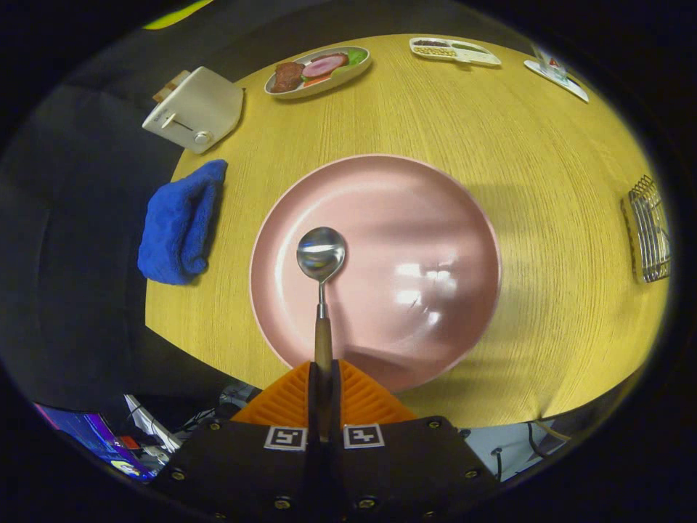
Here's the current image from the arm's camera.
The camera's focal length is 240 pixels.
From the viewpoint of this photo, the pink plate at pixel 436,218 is seventeen centimetres away.
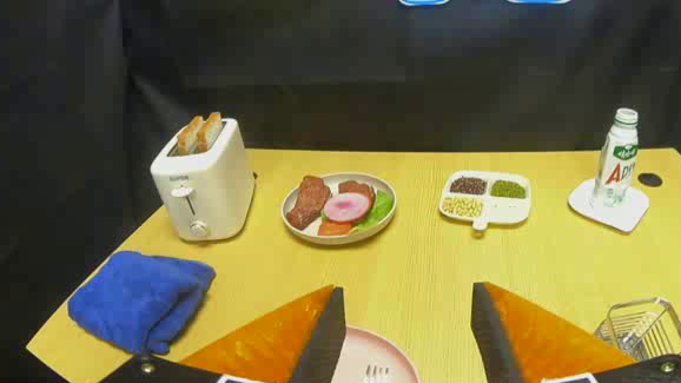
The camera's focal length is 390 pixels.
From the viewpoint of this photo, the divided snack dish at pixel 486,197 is sixty-six centimetres away.
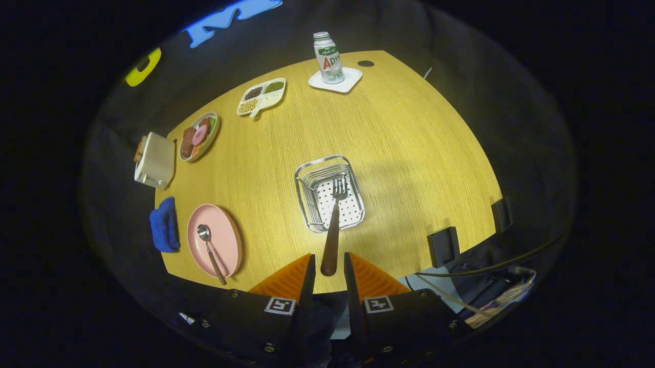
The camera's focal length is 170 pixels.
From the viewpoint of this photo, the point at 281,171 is thirty-three centimetres away.
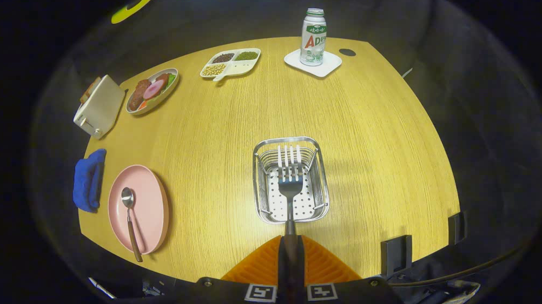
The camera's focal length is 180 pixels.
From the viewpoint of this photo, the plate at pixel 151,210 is twenty-six centimetres away.
